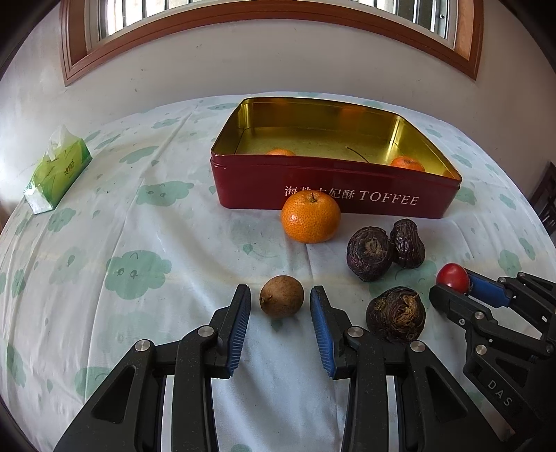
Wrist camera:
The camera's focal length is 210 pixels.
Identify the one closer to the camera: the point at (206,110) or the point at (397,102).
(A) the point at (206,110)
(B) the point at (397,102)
A

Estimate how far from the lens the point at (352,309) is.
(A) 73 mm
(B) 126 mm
B

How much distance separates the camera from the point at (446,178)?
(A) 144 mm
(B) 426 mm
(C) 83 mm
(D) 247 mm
A

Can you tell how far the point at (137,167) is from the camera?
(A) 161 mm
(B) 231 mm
B

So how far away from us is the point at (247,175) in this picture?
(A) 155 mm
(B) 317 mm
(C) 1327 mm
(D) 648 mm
A

